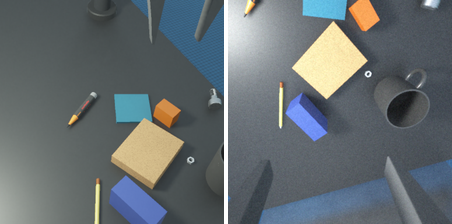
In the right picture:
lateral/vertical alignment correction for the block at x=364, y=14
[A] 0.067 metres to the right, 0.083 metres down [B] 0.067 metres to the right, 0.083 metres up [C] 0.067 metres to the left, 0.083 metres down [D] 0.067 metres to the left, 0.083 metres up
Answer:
B
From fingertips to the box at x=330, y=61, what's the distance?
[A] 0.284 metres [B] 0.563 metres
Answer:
A
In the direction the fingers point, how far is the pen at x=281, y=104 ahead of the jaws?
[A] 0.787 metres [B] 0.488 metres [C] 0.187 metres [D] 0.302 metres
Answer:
D
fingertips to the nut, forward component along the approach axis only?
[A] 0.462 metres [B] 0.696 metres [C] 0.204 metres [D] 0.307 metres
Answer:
D
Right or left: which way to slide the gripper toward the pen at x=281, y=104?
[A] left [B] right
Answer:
A
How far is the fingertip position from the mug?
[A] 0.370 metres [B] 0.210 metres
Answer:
A
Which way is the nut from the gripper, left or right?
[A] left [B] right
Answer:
B
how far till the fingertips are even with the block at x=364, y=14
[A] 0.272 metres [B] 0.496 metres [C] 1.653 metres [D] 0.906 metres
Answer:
A
